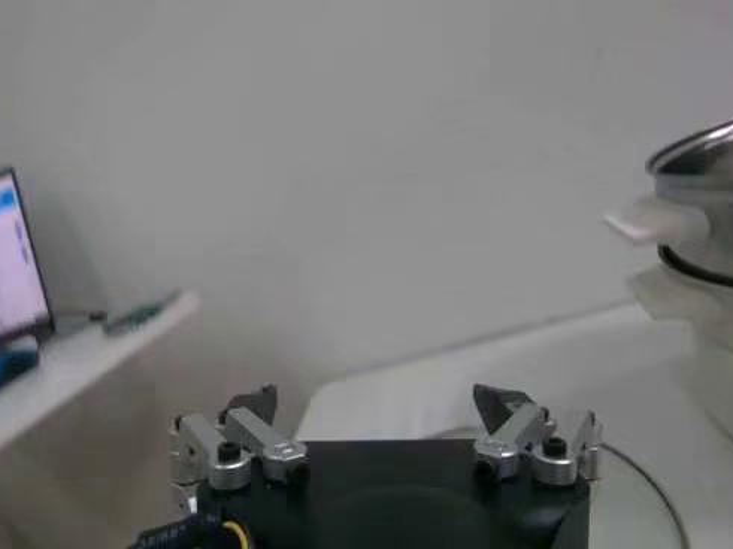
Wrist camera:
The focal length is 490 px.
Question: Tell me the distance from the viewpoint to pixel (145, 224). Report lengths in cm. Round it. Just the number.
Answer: 75

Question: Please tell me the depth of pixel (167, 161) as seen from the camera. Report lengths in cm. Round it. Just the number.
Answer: 71

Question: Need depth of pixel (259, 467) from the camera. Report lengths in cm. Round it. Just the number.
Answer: 16

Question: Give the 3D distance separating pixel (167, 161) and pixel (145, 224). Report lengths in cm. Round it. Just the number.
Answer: 11

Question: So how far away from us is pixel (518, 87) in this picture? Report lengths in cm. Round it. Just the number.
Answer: 62

